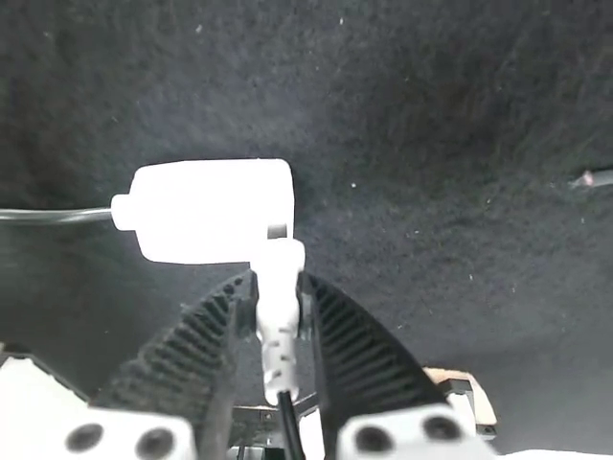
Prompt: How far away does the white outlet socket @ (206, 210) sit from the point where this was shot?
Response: 13.1 cm

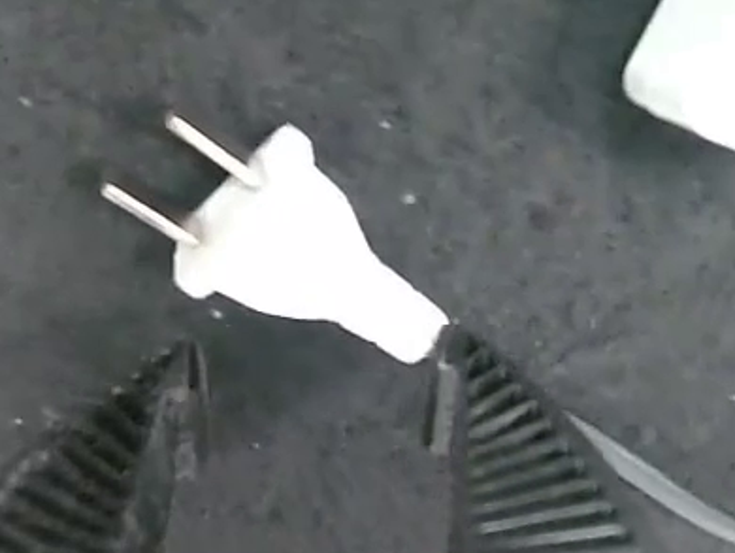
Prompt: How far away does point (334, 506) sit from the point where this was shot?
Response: 14.8 cm

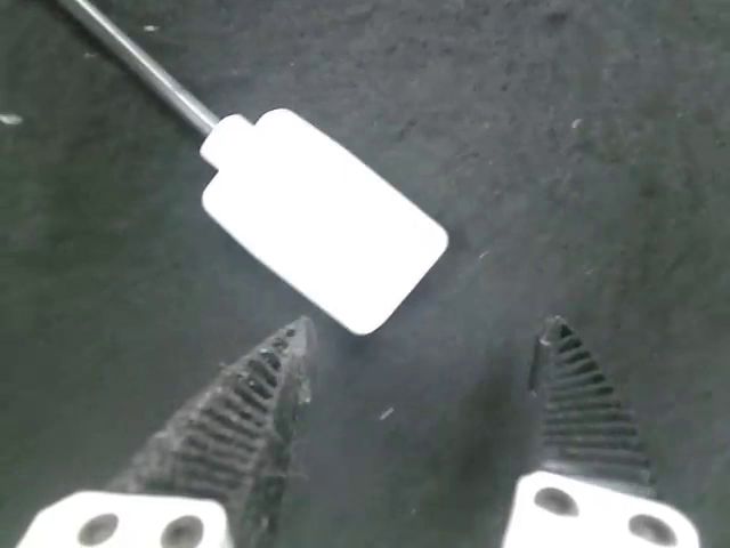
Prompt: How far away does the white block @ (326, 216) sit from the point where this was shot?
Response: 11.3 cm

